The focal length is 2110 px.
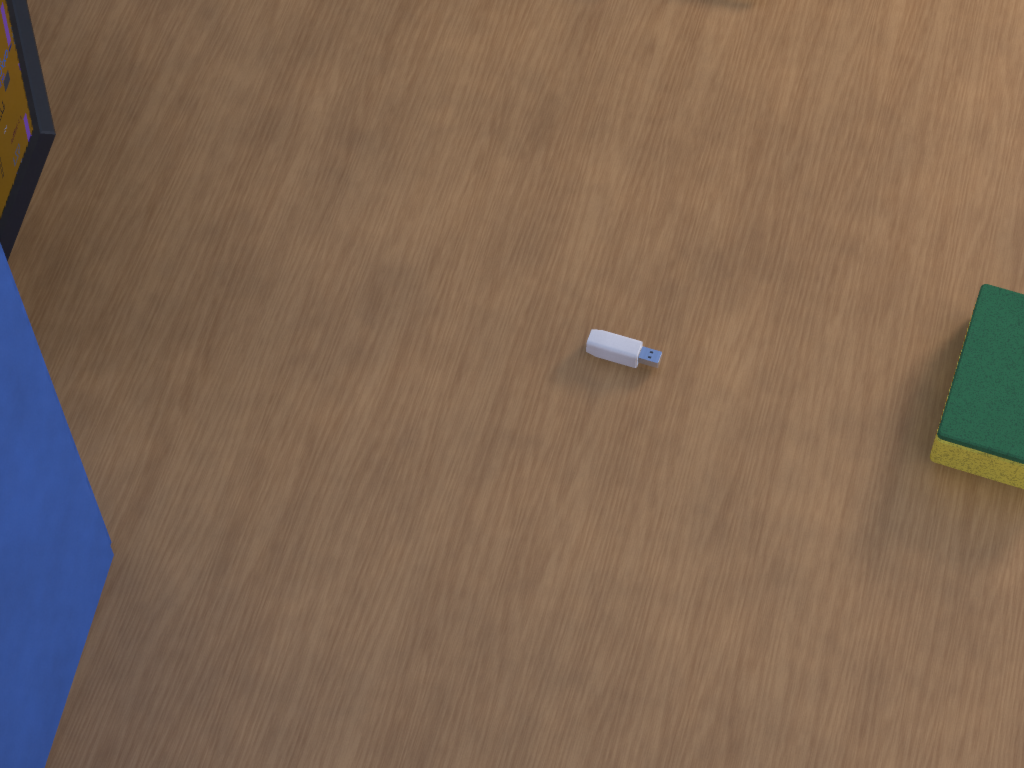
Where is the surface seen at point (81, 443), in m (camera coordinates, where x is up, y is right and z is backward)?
(-0.033, -0.241, -1.183)

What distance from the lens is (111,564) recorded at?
1.144m

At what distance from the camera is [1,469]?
0.947m

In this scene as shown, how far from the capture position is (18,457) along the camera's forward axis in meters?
0.967

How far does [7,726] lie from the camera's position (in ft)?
3.326

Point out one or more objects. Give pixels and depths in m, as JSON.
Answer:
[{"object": "plug", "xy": [621, 349], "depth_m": 1.198}]

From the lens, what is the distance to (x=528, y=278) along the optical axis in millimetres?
1239

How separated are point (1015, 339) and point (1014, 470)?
7.7 centimetres

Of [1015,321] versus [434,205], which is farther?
[434,205]

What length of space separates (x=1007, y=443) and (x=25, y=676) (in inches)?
20.80

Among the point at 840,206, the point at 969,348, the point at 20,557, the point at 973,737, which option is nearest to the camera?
the point at 20,557

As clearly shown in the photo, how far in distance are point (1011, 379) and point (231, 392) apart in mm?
436

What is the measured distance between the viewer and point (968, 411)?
1.153 metres

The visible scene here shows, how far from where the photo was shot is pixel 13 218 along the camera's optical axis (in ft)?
3.602

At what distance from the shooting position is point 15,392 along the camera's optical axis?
3.114 feet

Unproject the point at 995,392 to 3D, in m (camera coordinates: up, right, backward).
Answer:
(-0.005, 0.265, -1.159)

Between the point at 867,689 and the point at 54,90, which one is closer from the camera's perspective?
the point at 867,689

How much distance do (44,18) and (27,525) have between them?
1.530ft
